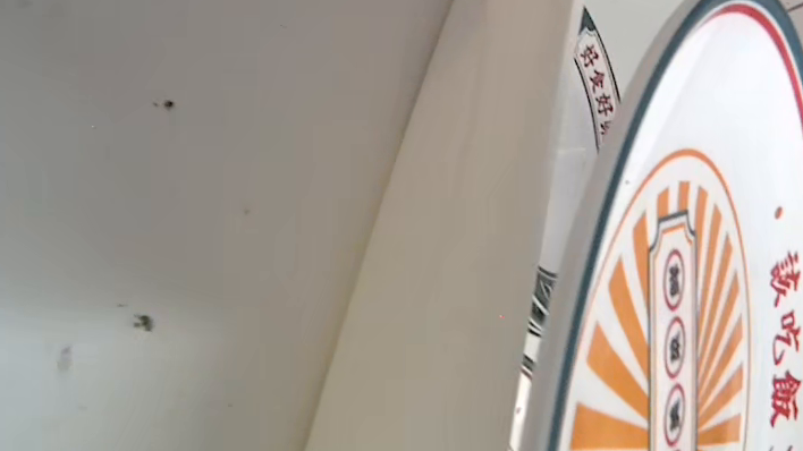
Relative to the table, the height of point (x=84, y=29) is 0 inches.
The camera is 8 inches above the table.
